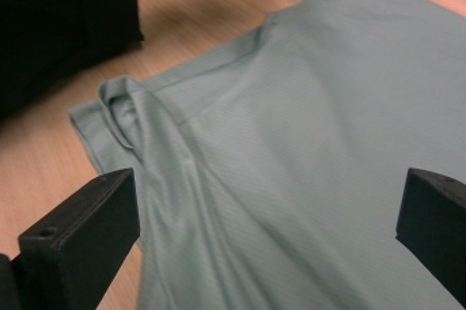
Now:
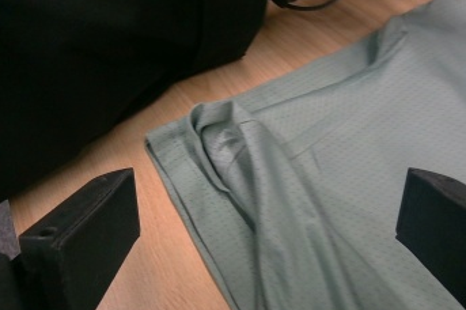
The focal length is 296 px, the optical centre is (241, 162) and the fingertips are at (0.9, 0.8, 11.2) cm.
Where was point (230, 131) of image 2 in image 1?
[129, 100]
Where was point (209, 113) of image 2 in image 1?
[113, 87]
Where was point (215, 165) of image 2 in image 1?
[121, 128]
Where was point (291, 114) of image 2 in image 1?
[185, 90]
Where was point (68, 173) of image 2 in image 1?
[3, 142]
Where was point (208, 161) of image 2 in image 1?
[116, 126]
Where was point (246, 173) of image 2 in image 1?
[140, 130]
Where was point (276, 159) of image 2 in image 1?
[161, 118]
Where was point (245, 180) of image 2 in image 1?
[140, 136]
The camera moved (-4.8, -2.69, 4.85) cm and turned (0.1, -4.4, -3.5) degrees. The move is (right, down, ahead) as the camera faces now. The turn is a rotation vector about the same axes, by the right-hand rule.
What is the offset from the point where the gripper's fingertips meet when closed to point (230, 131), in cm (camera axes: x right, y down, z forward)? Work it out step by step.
Match in image 1: (129, 100)
Lens distortion: small
With the camera's turn undone = (129, 100) rotated by (-0.1, 4.4, 3.5) degrees = (158, 96)
Parallax in x = 158 - 230 = -72 px
Pixels from centre = 158 - 241 = -83 px
Depth = (focal length * move right - pixels from centre * move ahead) / parallax = (296 * (-4.8) - (-83) * 4.85) / (-72) = (-1420.8 - (-402.55)) / (-72) = -1018.25 / (-72) = 14.1 cm
Right of the camera = (x - centre x) * depth / focal length = (230 - 241) * 14.1 / 296 = -0.5 cm
Down from the camera = (y - centre y) * depth / focal length = (131 - 162) * 14.1 / 296 = -1.5 cm
Offset = (right, down, depth) - fingertips = (-0.5, -1.5, 14.1) - (0.9, 0.8, 11.2) = (-1.4, -2.3, 2.9) cm
If I closed now, would that point be between the fingertips? no
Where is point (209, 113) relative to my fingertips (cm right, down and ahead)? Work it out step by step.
Match in image 1: (113, 87)
Lens distortion: small
With the camera's turn undone = (113, 87) rotated by (-0.1, 4.4, 3.5) degrees = (144, 83)
Parallax in x = 144 - 209 = -65 px
Pixels from centre = 144 - 241 = -97 px
Depth = (focal length * move right - pixels from centre * move ahead) / parallax = (296 * (-4.8) - (-97) * 4.85) / (-65) = (-1420.8 - (-470.45)) / (-65) = -950.35 / (-65) = 14.6 cm
Right of the camera = (x - centre x) * depth / focal length = (209 - 241) * 14.6 / 296 = -1.6 cm
Down from the camera = (y - centre y) * depth / focal length = (113 - 162) * 14.6 / 296 = -2.4 cm
Offset = (right, down, depth) - fingertips = (-1.6, -2.4, 14.6) - (0.9, 0.8, 11.2) = (-2.5, -3.2, 3.4) cm
If I closed now, would that point be between the fingertips? no
